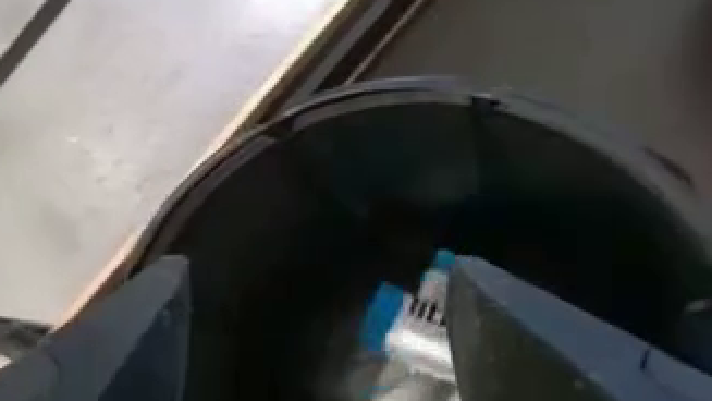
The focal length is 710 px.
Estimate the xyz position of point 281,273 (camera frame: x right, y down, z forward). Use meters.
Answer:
(-0.028, 0.026, 0.256)

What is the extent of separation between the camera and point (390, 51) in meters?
0.36

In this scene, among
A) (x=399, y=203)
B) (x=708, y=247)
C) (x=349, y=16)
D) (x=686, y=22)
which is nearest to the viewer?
(x=708, y=247)

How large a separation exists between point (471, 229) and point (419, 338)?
0.04 metres

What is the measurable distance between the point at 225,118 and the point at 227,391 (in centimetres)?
116.9

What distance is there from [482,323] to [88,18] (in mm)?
1672

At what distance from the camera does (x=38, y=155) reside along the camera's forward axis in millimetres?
1504

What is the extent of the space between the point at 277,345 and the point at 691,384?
0.20m

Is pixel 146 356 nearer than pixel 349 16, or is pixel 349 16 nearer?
pixel 146 356

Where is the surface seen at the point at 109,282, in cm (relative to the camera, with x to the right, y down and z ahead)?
(-7.9, 2.6, 21.8)

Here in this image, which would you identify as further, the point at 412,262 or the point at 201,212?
the point at 412,262

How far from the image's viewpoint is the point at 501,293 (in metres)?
0.10

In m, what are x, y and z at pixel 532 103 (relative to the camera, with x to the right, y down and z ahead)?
(0.044, -0.025, 0.191)

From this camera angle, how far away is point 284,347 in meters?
0.27

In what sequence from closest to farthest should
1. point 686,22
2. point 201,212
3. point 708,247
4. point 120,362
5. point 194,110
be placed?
point 120,362, point 708,247, point 201,212, point 686,22, point 194,110

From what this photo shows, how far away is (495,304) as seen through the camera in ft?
0.30

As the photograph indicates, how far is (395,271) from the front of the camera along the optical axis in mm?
270

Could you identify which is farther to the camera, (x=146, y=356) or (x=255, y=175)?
(x=255, y=175)

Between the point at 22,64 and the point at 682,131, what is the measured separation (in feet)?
5.33

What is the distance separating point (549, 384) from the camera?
0.08 m

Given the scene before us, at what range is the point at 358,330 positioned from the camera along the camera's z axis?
0.896 ft

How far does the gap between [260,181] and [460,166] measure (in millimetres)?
62

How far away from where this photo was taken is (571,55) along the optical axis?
1.094ft
